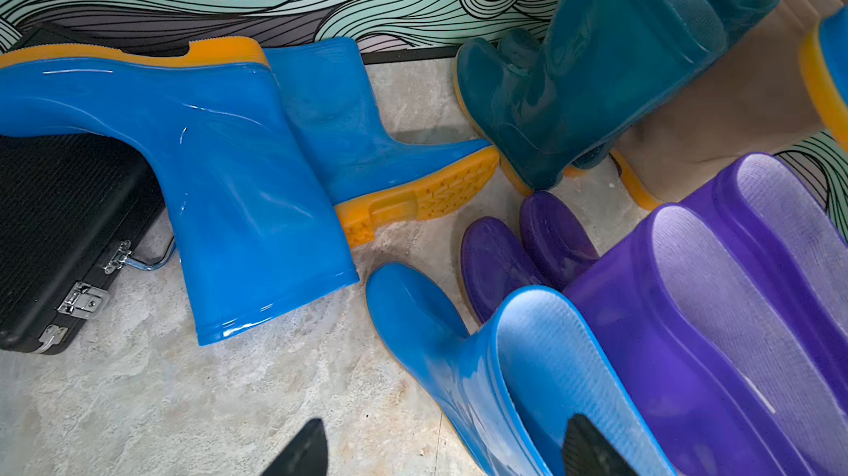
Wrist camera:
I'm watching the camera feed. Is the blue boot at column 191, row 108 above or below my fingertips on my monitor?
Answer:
The blue boot at column 191, row 108 appears above the fingertips in the camera image.
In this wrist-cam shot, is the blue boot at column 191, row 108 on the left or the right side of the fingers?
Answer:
My answer: left.
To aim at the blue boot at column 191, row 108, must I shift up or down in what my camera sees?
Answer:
That's a move up.
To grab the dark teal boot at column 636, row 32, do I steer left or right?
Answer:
Right, judging by the image.
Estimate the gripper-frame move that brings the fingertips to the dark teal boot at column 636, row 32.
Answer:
It's 6.1 inches to the right, 3.2 inches up and 10.5 inches forward in the gripper's frame.
